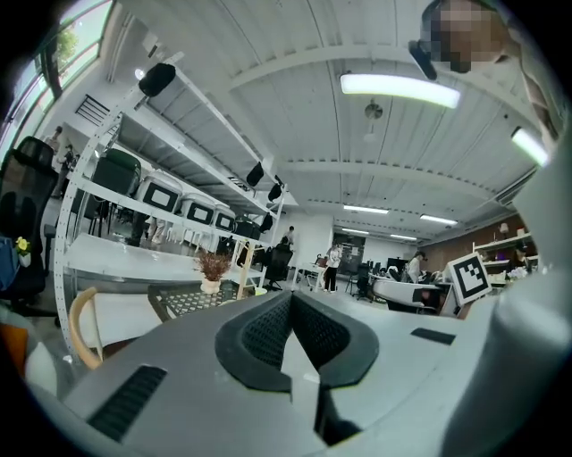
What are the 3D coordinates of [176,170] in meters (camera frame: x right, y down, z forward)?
(-1.057, -0.530, 0.997)

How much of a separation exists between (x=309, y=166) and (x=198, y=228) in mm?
2418

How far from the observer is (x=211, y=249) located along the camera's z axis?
357.0 centimetres

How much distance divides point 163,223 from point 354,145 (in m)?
5.558

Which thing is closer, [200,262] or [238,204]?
[200,262]

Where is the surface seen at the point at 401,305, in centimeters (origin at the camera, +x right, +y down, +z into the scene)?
(15.9, 11.3, 14.0)

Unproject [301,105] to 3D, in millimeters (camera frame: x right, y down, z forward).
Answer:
(174, -1659, 1482)

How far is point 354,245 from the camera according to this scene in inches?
180.97

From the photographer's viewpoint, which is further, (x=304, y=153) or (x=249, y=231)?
(x=304, y=153)

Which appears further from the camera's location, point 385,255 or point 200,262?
point 385,255

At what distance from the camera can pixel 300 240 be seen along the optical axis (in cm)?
456.8

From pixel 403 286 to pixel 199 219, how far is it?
1.258 metres

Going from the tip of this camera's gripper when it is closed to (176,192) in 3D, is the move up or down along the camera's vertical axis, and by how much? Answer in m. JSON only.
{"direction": "up", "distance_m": 0.299}

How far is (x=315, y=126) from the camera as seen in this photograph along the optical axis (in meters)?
1.785

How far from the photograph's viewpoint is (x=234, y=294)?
0.765 m

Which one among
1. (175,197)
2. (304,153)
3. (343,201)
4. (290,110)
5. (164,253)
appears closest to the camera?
(175,197)

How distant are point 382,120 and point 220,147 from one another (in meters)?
2.069

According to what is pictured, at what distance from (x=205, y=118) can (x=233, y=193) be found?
29.08 inches

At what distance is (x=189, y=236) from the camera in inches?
150.02

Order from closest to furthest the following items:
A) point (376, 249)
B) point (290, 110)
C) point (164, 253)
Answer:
point (164, 253) < point (290, 110) < point (376, 249)

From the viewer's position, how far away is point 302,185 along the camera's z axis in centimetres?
361.1

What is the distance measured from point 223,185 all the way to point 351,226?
4689 mm

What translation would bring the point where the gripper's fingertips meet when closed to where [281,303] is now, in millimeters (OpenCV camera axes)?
(-13, 2, -20)

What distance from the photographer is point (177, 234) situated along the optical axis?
3.489 m

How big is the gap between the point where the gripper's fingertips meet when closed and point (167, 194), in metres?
1.095

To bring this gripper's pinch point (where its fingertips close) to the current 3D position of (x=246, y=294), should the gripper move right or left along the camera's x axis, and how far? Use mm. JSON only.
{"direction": "left", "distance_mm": 291}

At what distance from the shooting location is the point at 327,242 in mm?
4336
